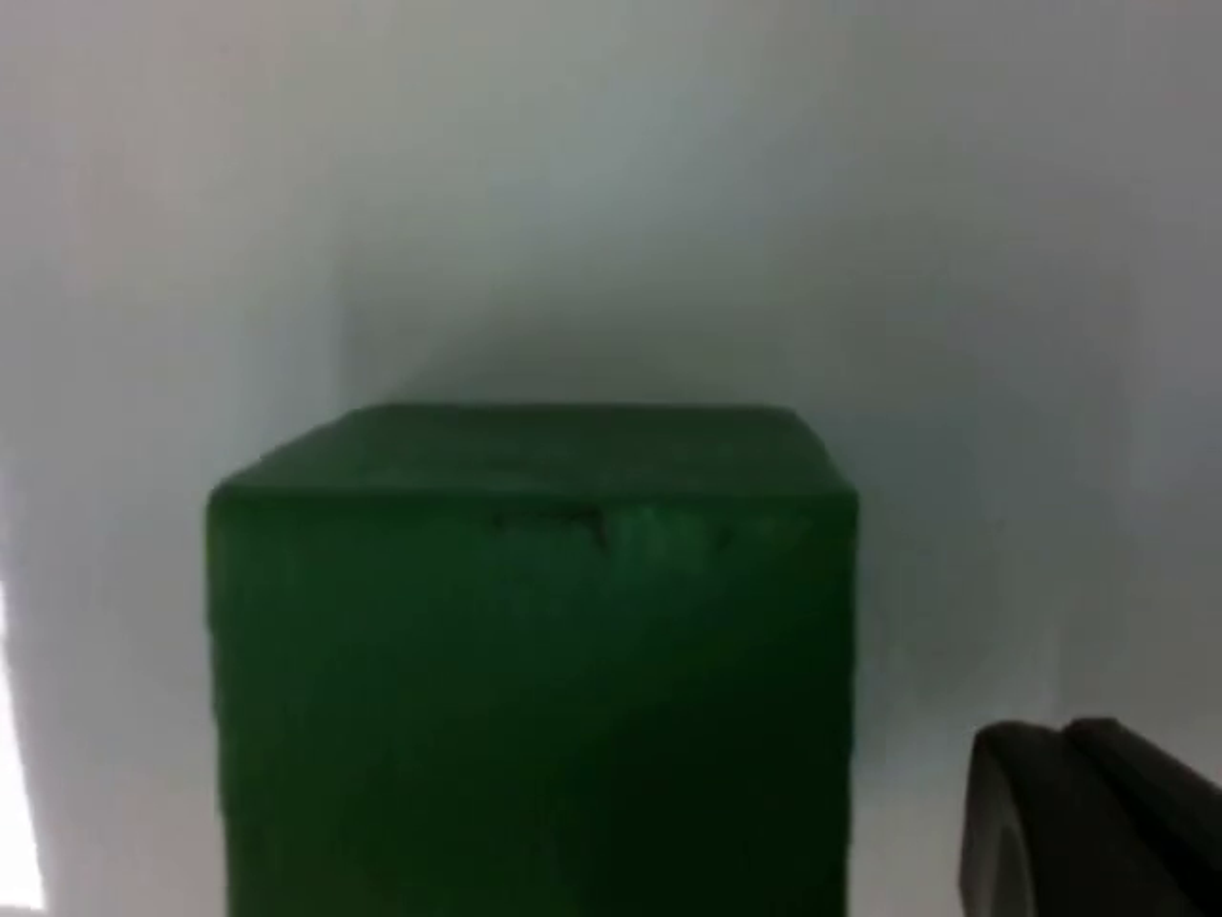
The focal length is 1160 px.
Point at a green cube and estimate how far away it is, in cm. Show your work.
Location: (537, 660)
Edges: (212, 660), (854, 660)
Span in the image = 854 - 212 = 642 px
Physical span ≈ 4.9 cm
Depth = focal length × physical span / span in the image = 1160 × 4.9 / 642 = 8.9 cm
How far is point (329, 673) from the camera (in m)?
0.09
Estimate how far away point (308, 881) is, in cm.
9.2
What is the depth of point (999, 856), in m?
0.11
